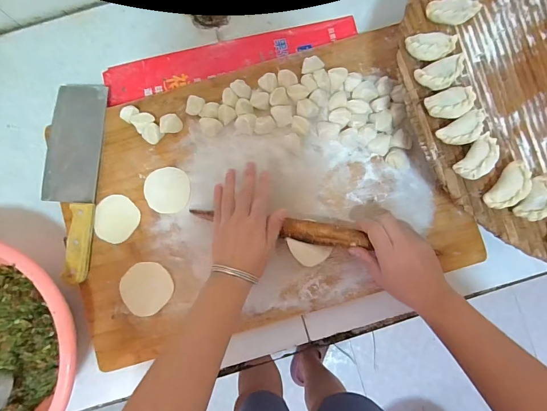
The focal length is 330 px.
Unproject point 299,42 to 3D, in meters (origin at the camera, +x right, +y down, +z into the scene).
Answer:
(0.041, -0.257, 0.516)

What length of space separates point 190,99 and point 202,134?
53 millimetres

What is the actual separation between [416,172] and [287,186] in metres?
0.189

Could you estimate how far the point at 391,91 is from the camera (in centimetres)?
46.9

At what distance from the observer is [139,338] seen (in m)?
0.468

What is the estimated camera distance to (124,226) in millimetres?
468

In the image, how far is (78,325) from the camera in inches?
18.43

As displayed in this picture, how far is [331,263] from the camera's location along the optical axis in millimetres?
465

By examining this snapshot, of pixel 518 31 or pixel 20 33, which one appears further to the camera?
pixel 20 33

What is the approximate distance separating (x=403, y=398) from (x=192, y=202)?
1.115 metres

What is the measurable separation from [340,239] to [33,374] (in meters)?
0.466

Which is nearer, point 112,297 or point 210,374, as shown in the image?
point 210,374

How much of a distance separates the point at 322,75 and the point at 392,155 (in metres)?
0.152

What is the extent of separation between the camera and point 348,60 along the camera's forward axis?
0.489 meters

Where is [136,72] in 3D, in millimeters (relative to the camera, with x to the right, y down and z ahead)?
(-214, -208, 514)

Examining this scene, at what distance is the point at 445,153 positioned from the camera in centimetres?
37.5

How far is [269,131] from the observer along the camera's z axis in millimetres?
476

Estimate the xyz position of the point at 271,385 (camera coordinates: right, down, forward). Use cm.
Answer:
(-0.6, 46.0, 83.9)

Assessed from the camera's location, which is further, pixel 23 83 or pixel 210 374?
pixel 23 83

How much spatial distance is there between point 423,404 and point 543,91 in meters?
1.128

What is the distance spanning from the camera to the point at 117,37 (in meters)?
0.526

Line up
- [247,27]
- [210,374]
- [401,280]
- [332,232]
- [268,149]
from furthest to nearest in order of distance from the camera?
1. [247,27]
2. [268,149]
3. [332,232]
4. [401,280]
5. [210,374]

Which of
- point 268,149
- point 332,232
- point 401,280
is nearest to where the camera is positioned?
point 401,280
